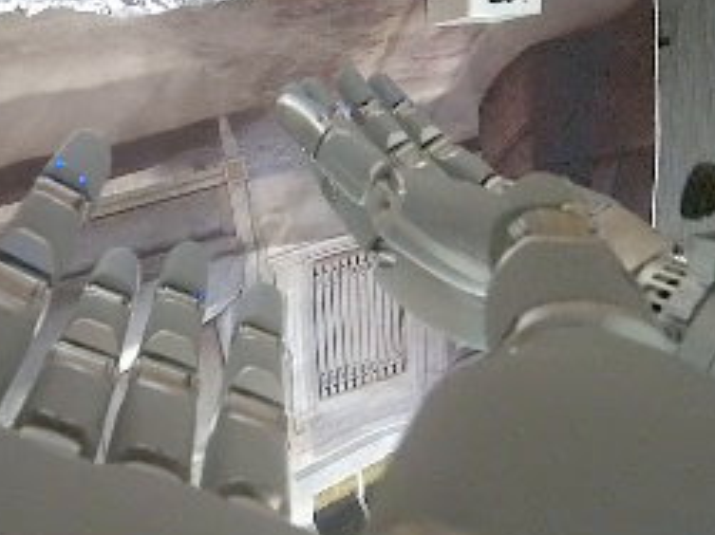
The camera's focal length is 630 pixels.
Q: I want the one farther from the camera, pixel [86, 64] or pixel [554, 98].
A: Pixel [554, 98].
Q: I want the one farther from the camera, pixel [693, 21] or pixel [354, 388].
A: Pixel [693, 21].
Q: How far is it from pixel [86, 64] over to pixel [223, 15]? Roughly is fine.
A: 7 inches.
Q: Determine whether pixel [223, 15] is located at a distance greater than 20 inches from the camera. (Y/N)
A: Y.
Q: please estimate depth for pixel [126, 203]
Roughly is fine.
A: 26 inches.
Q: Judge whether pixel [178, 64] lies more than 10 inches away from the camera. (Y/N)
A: Y.
